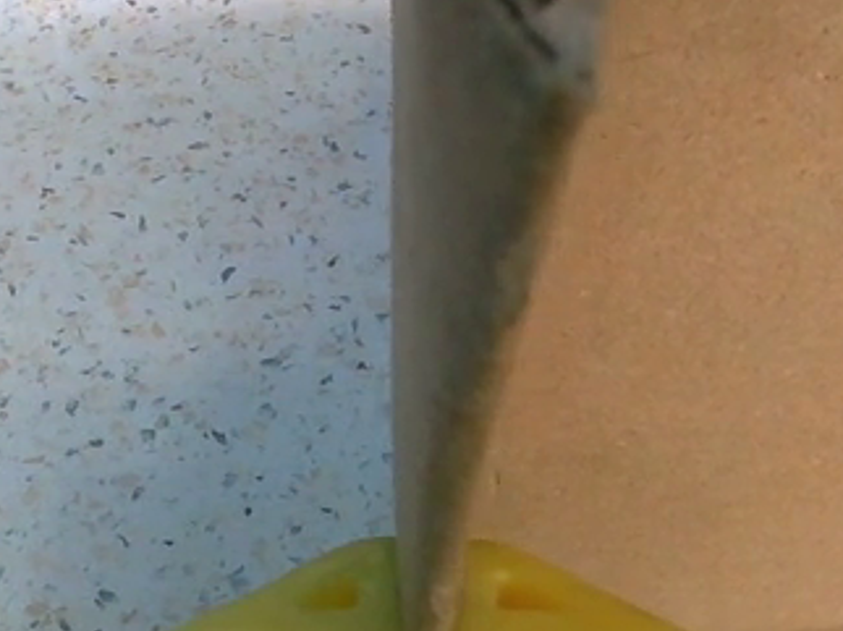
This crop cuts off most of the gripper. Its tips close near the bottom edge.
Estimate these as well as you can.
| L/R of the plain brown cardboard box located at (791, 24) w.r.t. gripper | right |
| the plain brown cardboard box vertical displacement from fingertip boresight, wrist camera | 4.8 cm up |
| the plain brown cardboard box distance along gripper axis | 2.3 cm |
